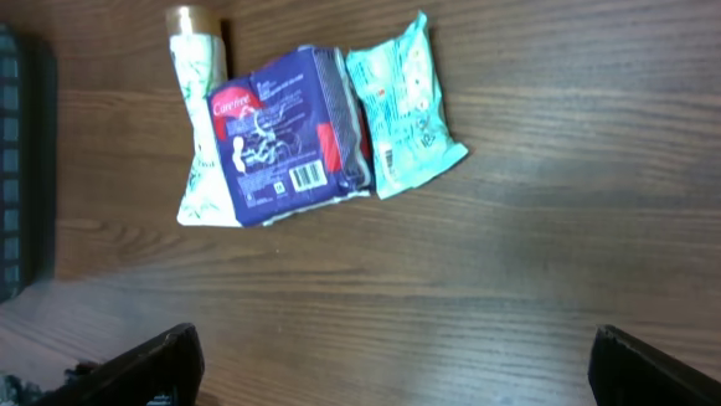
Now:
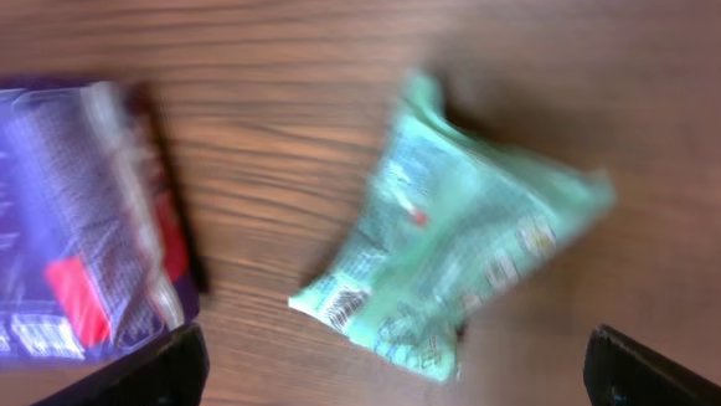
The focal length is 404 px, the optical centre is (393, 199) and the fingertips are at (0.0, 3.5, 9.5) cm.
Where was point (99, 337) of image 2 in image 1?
[336, 167]
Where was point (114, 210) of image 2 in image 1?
[346, 105]
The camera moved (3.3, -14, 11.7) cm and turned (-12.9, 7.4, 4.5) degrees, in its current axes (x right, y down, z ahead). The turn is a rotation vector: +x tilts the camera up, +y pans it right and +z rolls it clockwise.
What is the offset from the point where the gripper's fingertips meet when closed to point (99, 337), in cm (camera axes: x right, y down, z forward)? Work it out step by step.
Same point in image 1: (336, 167)
Lens distortion: small
Corrected for the turn = (336, 167) rotated by (12.9, -7.4, -4.5) degrees = (271, 77)
Shift in y = 77 - 337 = -260 px
Pixels from centre = 77 - 199 = -122 px
Depth = (focal length · move down - pixels from centre · move ahead) / shift = (404 · (-14) - (-122) · 11.7) / (-260) = (-5656 - (-1427.4)) / (-260) = -4228.6 / (-260) = 16.3 cm
Right of the camera = (x - centre x) · depth / focal length = (99 - 393) · 16.3 / 404 = -11.9 cm
Down from the camera = (y - centre y) · depth / focal length = (337 - 199) · 16.3 / 404 = 5.6 cm
From the fingertips = (right, down, depth) - fingertips = (-11.9, 5.6, 16.3) - (0.0, 3.5, 9.5) = (-11.9, 2.1, 6.8) cm
Between the fingers? no
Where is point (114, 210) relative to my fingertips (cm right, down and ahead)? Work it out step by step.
Same point in image 1: (346, 105)
Lens distortion: small
Corrected for the turn = (346, 105) rotated by (12.9, -7.4, -4.5) degrees = (274, 5)
Shift in y = 5 - 210 = -205 px
Pixels from centre = 5 - 199 = -194 px
Depth = (focal length · move down - pixels from centre · move ahead) / shift = (404 · (-14) - (-194) · 11.7) / (-205) = (-5656 - (-2269.8)) / (-205) = -3386.2 / (-205) = 16.5 cm
Right of the camera = (x - centre x) · depth / focal length = (114 - 393) · 16.5 / 404 = -11.4 cm
Down from the camera = (y - centre y) · depth / focal length = (210 - 199) · 16.5 / 404 = 0.4 cm
From the fingertips = (right, down, depth) - fingertips = (-11.4, 0.4, 16.5) - (0.0, 3.5, 9.5) = (-11.4, -3.1, 7.0) cm
Between the fingers? no
